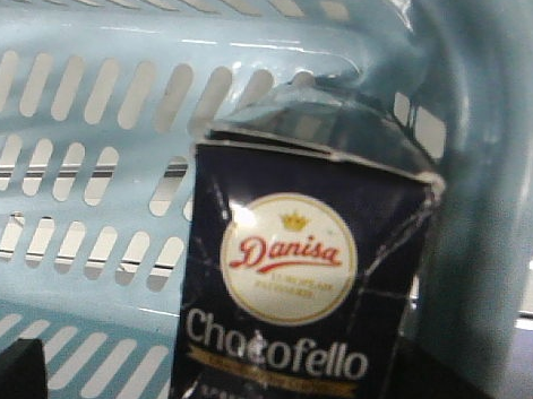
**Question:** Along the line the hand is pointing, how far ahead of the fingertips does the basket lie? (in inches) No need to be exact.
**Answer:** 7 in

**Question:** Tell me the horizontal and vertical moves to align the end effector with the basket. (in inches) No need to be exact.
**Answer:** Left 3 in, up 1 in

